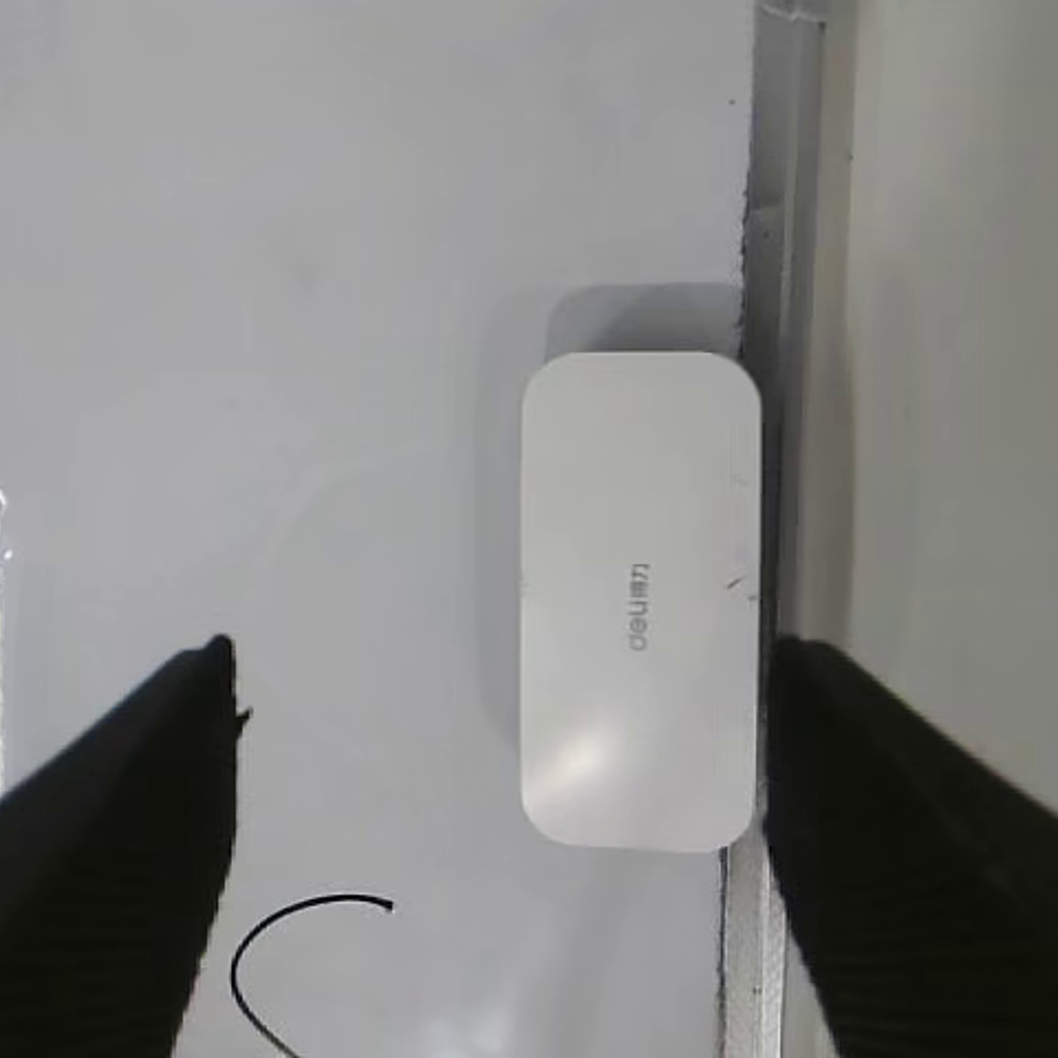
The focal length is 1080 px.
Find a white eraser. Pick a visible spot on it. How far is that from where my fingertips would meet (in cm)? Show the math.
Where the fingertips would meet: pixel (495, 715), depth ≈ 12.1 cm
White eraser: pixel (640, 463), depth ≈ 27.5 cm
Forward = object depth - fingertip depth = 27.5 - 12.1 = 15.4 cm
Right of the fingertips ≈ 3.6 cm
Down from the fingertips ≈ -3.2 cm
Total distance = sqrt(forward^2 + right^2 + down^2) = sqrt(15.4^2 + 3.6^2 + (-3.2)^2) = 16.1 cm
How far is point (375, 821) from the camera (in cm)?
31.8
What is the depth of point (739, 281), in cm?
29.6
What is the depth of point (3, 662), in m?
0.327
